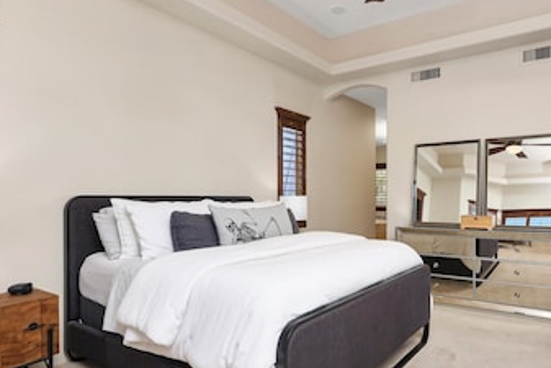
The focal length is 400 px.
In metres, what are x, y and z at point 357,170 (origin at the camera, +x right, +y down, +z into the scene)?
(1.39, -0.20, 6.46)

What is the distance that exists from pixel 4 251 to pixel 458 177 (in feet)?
14.1

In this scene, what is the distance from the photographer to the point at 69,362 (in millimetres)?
2921

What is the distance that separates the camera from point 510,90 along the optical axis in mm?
4170

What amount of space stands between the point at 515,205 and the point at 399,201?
1.35 metres

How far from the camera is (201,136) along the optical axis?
408 centimetres

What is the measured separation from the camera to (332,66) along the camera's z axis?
208 inches

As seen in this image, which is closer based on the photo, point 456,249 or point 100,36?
point 100,36

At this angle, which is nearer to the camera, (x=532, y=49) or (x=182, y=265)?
(x=182, y=265)

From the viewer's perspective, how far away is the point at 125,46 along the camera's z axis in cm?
347

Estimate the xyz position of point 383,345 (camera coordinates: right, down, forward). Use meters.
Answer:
(0.67, 0.99, 2.32)

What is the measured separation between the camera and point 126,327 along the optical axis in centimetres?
227

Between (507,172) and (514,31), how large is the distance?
1.46 metres

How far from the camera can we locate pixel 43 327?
2.42 meters

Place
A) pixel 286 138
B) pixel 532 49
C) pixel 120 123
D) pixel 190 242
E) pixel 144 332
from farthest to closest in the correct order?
pixel 286 138 → pixel 532 49 → pixel 120 123 → pixel 190 242 → pixel 144 332

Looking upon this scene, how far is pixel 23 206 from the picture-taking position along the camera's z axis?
2.85 metres

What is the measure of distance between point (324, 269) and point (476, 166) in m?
3.15

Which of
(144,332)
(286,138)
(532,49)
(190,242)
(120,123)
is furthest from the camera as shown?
(286,138)

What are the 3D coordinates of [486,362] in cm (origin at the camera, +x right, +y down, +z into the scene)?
(151, 127, 264)

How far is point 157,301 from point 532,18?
418 centimetres

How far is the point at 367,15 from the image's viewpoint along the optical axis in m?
4.62

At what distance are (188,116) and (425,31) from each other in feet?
9.36

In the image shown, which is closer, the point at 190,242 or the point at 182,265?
the point at 182,265
